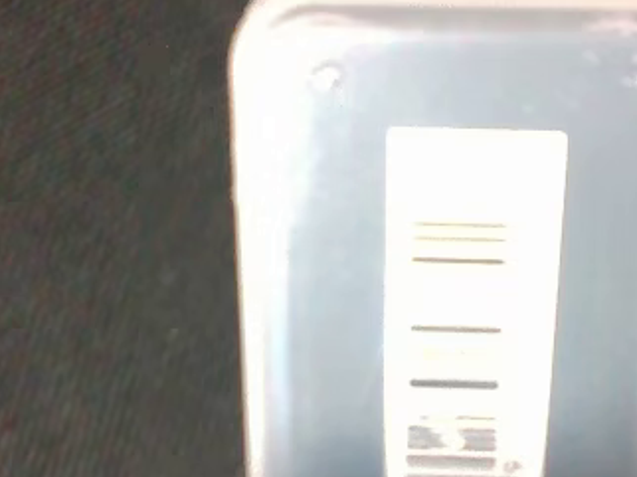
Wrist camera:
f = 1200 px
From where this photo was taken, how far away is the spot at pixel (438, 343)? -> 9.7 centimeters
farther from camera: the spot at pixel (182, 315) than the bar near (455, 331)? (Y/N) -> Y
